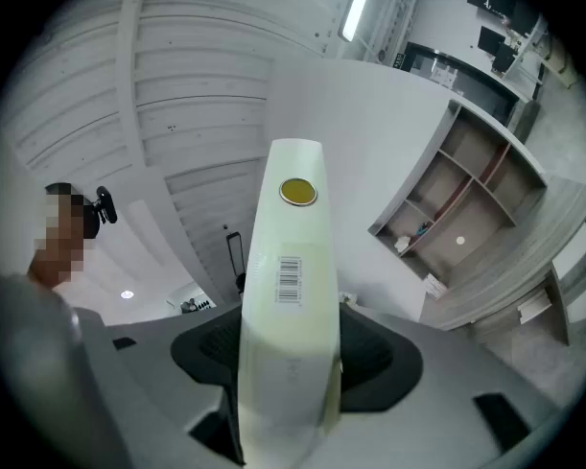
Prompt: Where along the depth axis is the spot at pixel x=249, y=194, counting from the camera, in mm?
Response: 2232 mm

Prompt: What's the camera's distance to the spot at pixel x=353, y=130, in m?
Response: 0.840 m

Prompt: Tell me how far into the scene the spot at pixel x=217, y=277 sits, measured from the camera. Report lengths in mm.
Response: 3141 mm

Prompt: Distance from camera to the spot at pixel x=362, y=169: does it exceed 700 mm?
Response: yes

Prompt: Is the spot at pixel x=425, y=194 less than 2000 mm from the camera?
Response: yes

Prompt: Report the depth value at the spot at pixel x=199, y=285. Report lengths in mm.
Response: 2452 mm

